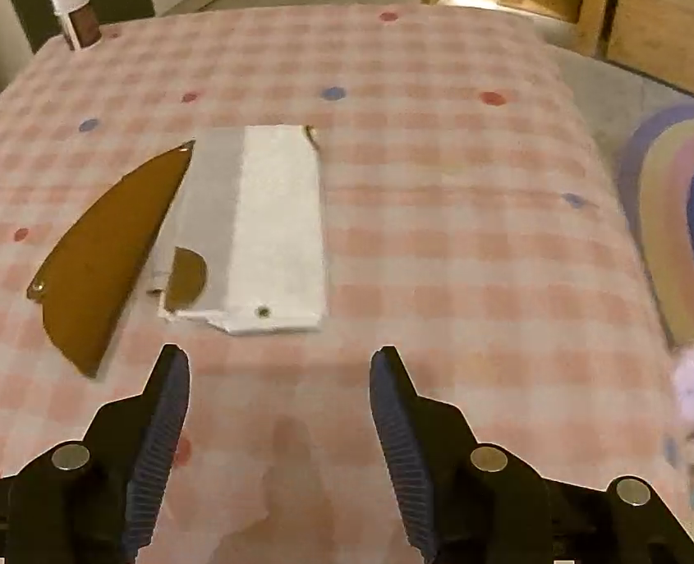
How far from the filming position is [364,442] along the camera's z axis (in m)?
0.174

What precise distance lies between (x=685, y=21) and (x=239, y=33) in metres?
1.093

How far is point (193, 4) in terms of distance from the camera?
4.119ft

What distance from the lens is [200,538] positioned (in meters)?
0.152

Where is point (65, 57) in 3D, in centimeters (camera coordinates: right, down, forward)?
(-24.0, -19.3, 35.8)

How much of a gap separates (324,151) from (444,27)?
0.171m

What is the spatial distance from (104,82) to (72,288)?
0.686ft

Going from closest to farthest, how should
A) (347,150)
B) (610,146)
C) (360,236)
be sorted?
(360,236), (347,150), (610,146)

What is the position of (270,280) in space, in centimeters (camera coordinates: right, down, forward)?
(-3.1, -0.1, 20.5)

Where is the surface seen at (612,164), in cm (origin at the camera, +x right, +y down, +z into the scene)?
(51.3, -20.8, 85.6)

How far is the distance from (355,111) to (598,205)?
14.8cm

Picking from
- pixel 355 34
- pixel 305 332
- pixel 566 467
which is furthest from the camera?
pixel 355 34

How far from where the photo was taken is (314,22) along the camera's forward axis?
0.356 meters

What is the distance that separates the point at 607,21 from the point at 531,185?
3.654 feet

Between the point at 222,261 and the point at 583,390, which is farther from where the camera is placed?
the point at 222,261

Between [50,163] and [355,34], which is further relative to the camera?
[355,34]

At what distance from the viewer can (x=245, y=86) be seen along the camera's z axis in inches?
12.02

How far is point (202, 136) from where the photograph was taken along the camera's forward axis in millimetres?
264

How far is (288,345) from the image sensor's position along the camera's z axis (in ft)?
0.647

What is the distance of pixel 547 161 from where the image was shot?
0.256 meters

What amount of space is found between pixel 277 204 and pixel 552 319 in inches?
5.22

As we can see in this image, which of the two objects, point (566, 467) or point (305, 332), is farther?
point (305, 332)

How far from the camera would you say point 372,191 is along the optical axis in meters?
0.244
